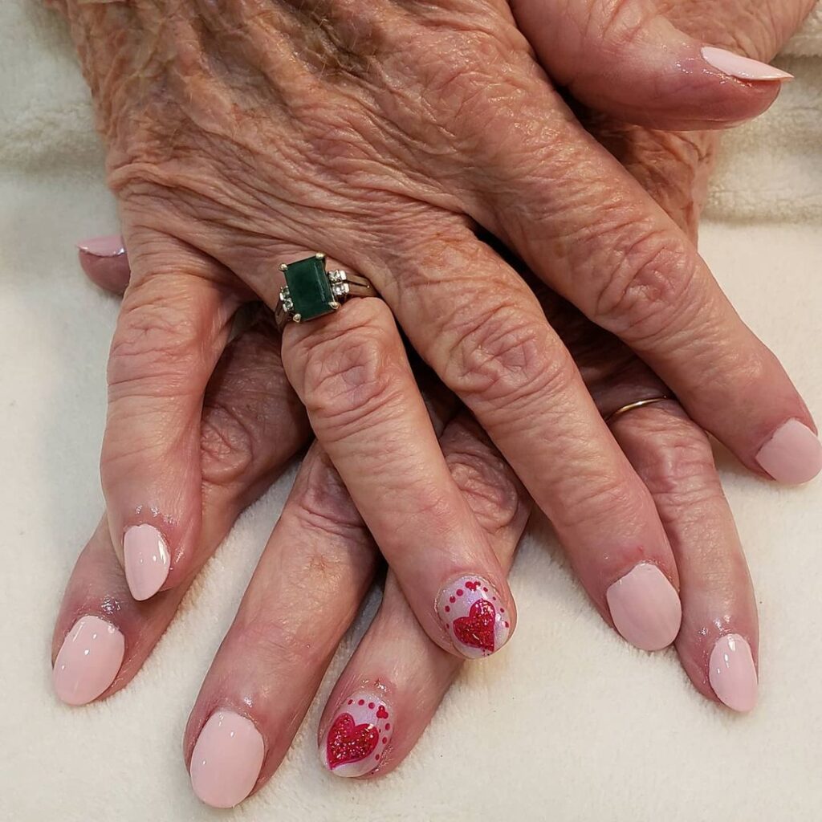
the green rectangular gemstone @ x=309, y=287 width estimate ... 9 mm.
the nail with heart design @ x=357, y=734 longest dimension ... 17 mm.
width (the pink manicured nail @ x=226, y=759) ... 13 mm.
